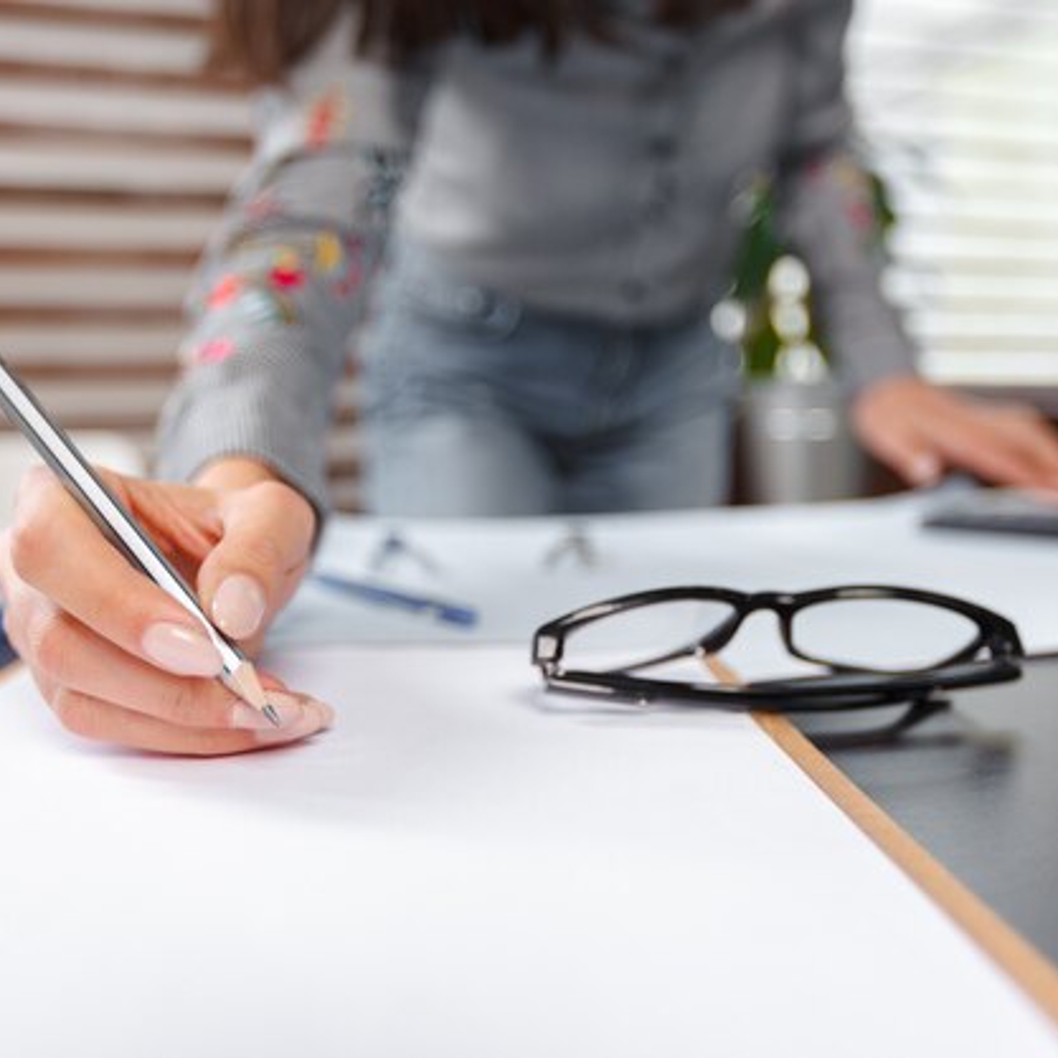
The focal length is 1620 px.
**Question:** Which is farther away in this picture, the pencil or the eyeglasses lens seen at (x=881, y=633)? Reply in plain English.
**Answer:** The eyeglasses lens is further.

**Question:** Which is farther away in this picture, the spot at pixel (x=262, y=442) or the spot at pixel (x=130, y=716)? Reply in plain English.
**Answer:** The spot at pixel (x=262, y=442) is further.

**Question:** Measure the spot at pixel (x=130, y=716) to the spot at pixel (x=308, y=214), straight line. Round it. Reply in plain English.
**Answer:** Close to 0.29 m.

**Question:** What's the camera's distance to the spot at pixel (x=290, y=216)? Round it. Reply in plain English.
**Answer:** Around 0.64 m.

